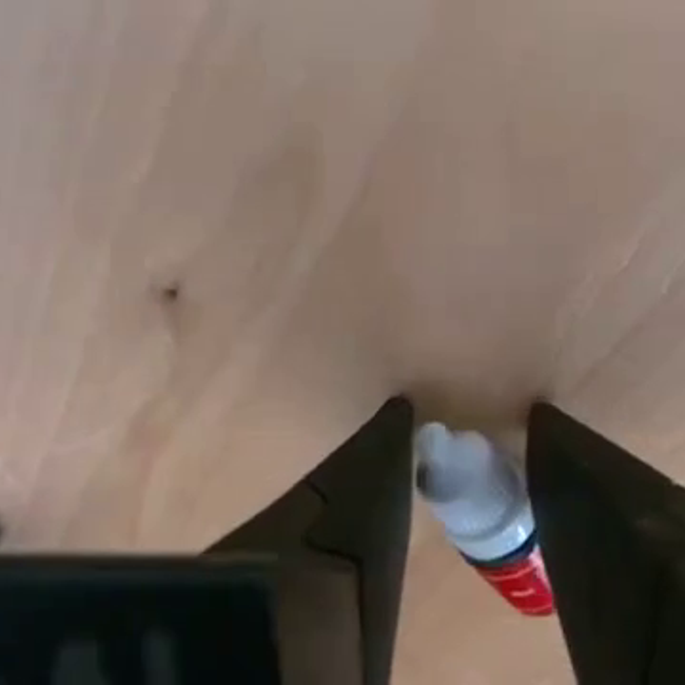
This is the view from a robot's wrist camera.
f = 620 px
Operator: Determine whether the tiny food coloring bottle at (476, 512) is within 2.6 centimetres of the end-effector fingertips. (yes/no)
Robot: Yes.
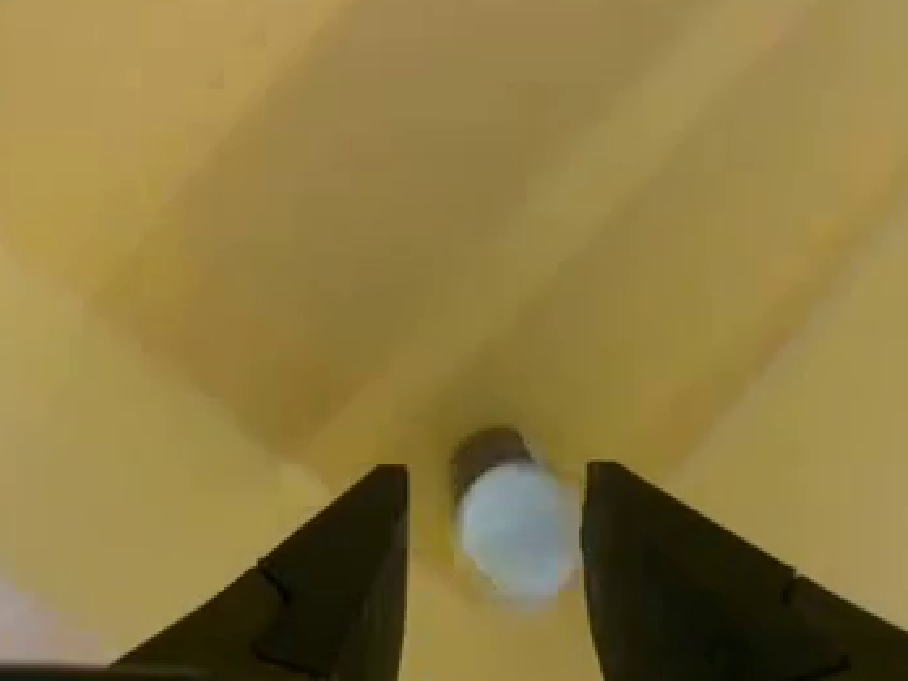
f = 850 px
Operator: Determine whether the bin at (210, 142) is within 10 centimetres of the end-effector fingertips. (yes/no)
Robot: Yes.
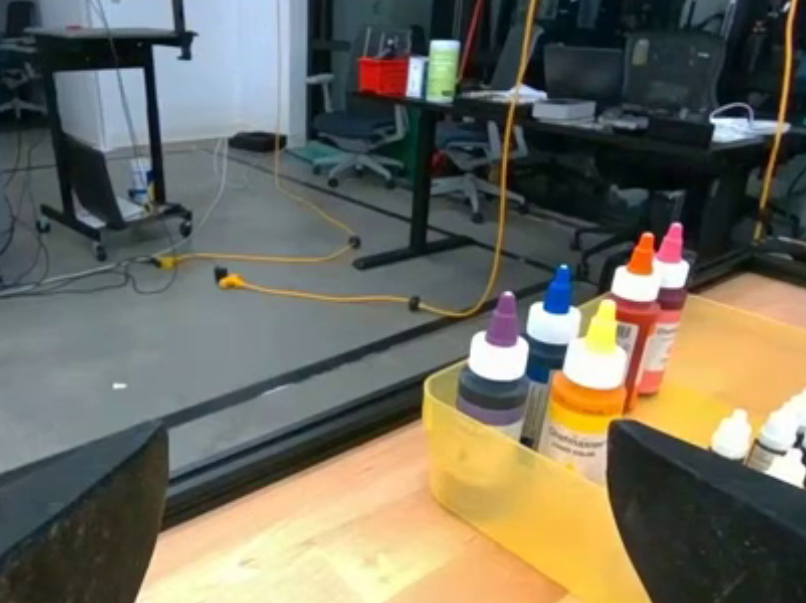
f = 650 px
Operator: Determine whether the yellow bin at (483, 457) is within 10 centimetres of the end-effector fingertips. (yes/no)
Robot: No.
